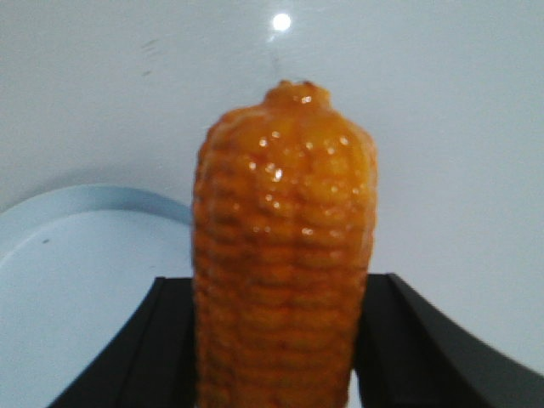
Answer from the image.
point (102, 336) distance from the corn near (286, 213): 0.185 m
distance from camera to the corn near (286, 213): 0.079 m
farther target (point (102, 336), point (199, 195)): point (102, 336)
distance from camera to point (246, 54): 0.241 m
camera depth of point (43, 192): 0.229 m
depth to point (209, 29): 0.242 m
